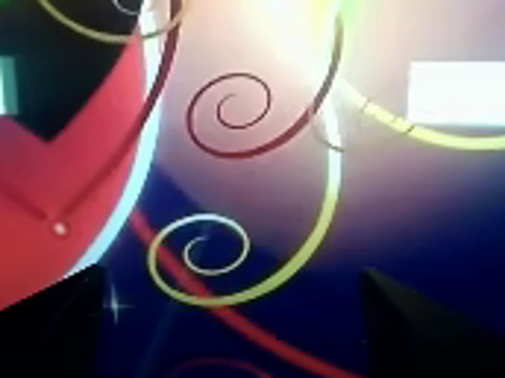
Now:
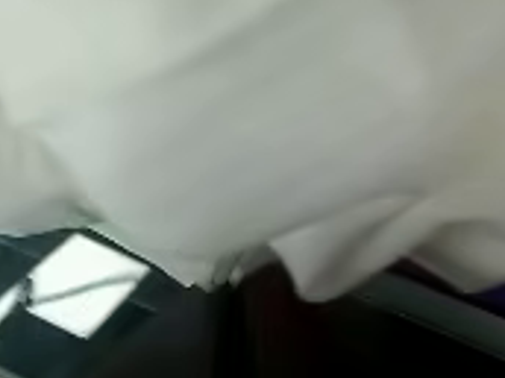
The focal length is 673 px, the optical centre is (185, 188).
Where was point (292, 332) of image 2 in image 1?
on the gripper
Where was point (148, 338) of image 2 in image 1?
on the gripper
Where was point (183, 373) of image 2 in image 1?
on the gripper
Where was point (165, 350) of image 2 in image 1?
on the gripper
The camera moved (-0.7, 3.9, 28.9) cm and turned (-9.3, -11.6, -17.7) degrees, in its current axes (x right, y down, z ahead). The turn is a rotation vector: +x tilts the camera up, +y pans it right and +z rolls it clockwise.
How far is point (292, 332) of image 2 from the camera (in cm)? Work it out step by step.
Match in image 1: it moves with the camera, so can't triangulate
Depth by eye ≈ 12.5 cm
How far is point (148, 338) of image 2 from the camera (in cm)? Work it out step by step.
Match in image 1: it moves with the camera, so can't triangulate
Depth by eye ≈ 12.3 cm
